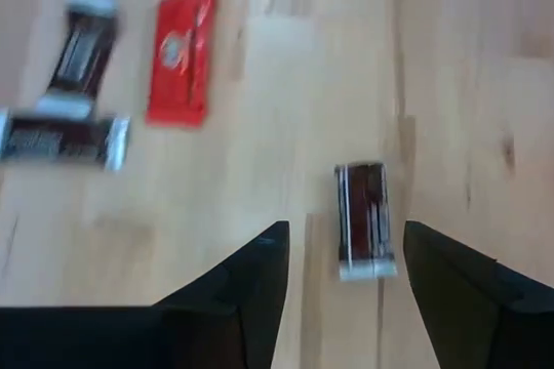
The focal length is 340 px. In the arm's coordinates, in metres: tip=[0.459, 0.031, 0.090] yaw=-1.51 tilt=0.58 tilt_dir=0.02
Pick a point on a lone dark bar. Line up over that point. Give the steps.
Lone dark bar: pixel (365, 217)
Where the gripper would land: (338, 247)
Offset right in the picture ≈ 0.015 m
Offset up in the picture ≈ 0.017 m
Picture right, in the arm's axes = (cos(yaw), sin(yaw)) = (cos(-1.51), sin(-1.51)) = (0.061, -0.998)
Picture up, in the arm's axes = (-sin(yaw), cos(yaw)) = (0.998, 0.061)
Move = offset right * picture right + offset up * picture up = 0.015 * (0.061, -0.998) + 0.017 * (0.998, 0.061) = (0.018, -0.014) m
Goal = tip + move = (0.459, 0.031) + (0.018, -0.014) = (0.477, 0.017) m
Distance to move = sqrt(0.018^2 + (-0.014)^2) = 0.023 m
Lined up before the move (within 0.02 m)? 0.023 >= 0.02, so no
